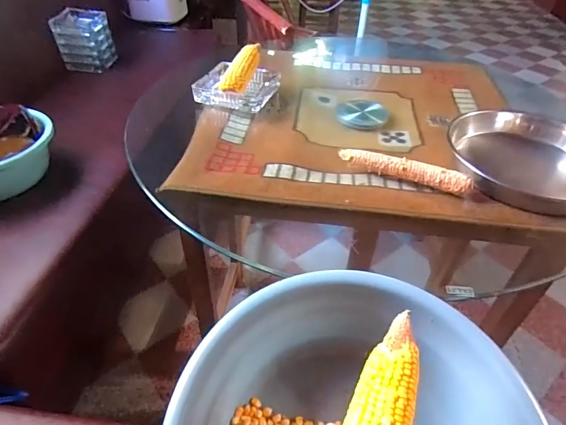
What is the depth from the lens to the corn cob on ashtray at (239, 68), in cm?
82.5
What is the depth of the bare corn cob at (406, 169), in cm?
64.1
